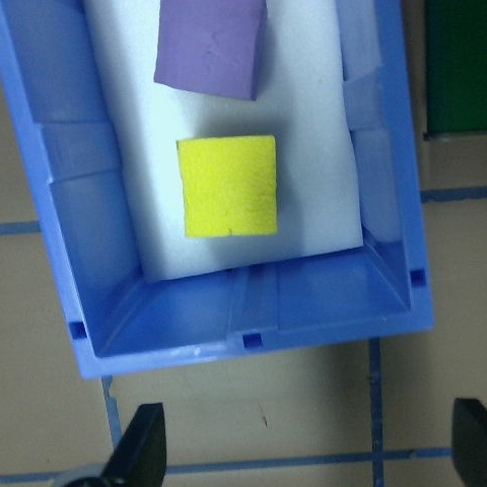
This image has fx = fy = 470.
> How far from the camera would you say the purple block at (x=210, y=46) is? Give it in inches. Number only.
11.8
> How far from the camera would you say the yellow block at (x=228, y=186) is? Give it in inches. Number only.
12.0
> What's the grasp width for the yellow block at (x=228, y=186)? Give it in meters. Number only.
0.061
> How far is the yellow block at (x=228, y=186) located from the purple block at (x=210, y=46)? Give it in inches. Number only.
3.5
